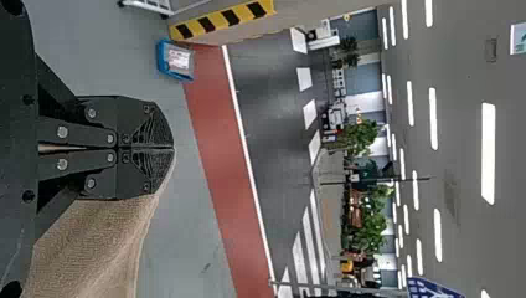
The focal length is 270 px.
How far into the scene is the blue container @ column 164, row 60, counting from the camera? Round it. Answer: about 180 cm
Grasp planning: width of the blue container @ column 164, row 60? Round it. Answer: about 23 cm
